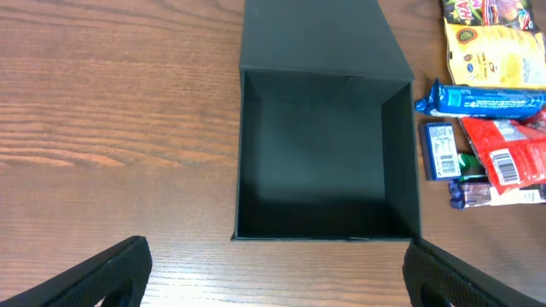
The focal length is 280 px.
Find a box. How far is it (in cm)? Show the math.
Position in the image: (328, 182)
Edges: (241, 120), (413, 120)
Apparent size = 413 - 241 = 172 px
Physical size: about 21.0 cm
Depth = focal length * physical size / apparent size = 280 * 21.0 / 172 = 34.2 cm
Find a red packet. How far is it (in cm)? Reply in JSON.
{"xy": [508, 144], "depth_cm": 34.6}
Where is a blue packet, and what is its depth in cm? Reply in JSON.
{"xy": [452, 101], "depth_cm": 35.5}
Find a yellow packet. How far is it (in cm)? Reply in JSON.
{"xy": [496, 52], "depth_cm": 38.5}
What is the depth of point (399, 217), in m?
0.328
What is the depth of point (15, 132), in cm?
34.5
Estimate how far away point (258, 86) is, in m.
0.339
